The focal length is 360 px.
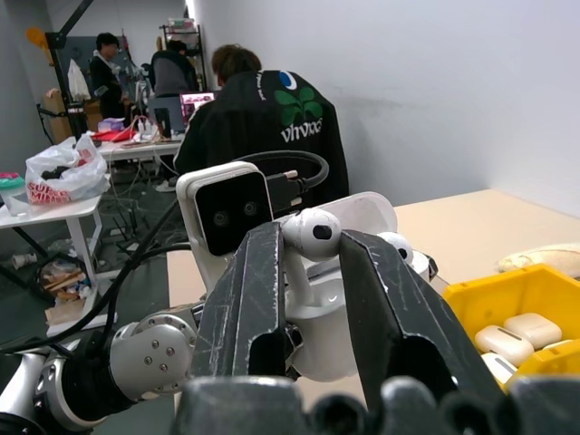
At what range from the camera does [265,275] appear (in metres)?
0.069

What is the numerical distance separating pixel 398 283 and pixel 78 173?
158.9 centimetres

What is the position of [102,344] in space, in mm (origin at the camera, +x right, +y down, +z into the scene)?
(-130, 91, 253)

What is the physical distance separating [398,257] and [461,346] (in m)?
0.022

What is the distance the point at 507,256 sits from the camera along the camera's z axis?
53.6 cm

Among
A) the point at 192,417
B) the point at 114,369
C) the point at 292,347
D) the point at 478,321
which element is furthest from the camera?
the point at 478,321

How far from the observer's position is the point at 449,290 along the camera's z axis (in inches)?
14.93

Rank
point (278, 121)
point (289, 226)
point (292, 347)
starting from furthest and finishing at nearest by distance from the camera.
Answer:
point (278, 121) > point (292, 347) > point (289, 226)

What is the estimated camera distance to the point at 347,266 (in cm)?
9.2

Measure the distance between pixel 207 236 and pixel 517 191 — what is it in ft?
2.737

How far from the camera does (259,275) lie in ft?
0.225

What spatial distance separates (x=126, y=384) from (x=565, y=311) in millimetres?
437

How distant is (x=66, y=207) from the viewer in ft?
4.579

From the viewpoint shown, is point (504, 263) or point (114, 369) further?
point (504, 263)

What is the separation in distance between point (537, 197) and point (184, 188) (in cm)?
82.3

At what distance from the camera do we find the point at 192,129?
1239 millimetres

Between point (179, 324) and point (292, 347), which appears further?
point (179, 324)

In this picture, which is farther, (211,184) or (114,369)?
(114,369)

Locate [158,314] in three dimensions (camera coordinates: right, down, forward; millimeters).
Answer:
(-92, 71, 259)

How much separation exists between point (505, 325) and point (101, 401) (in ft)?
1.338

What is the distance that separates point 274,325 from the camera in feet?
0.192

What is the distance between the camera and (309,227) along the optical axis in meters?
0.098

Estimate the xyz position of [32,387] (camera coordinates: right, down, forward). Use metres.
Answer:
(-0.179, 0.121, 0.252)
